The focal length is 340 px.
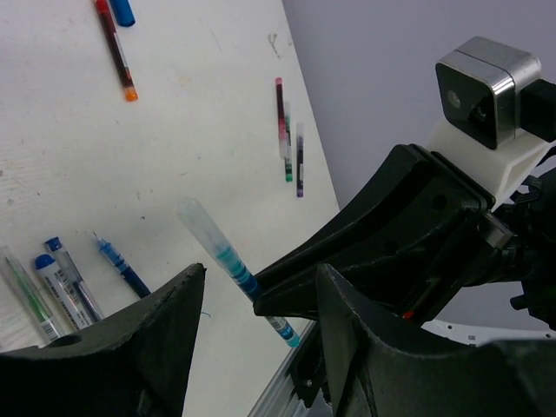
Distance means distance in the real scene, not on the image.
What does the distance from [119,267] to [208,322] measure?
0.395 ft

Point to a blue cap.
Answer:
[122, 11]

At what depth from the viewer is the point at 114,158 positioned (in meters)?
0.284

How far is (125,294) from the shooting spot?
0.896ft

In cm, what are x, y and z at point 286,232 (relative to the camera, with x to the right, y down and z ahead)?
(0.4, 3.2, 51.1)

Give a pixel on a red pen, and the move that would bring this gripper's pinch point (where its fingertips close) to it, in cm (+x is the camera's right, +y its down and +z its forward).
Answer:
(115,48), offset (-13.9, -16.8, 14.7)

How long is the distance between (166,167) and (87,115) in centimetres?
8.3

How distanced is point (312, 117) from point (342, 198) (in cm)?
19.5

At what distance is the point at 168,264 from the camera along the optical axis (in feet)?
1.034

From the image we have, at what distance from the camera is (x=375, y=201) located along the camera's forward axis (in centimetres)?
18.8

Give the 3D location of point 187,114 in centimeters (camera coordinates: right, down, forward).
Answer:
(-10.5, -10.6, 36.8)

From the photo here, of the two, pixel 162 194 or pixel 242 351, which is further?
pixel 242 351

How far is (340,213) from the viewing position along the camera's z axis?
19.8 centimetres

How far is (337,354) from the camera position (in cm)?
9.8

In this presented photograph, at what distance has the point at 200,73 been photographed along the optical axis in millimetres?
399

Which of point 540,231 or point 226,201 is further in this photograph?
point 226,201

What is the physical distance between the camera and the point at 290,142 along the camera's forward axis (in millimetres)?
552

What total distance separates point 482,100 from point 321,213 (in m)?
0.486
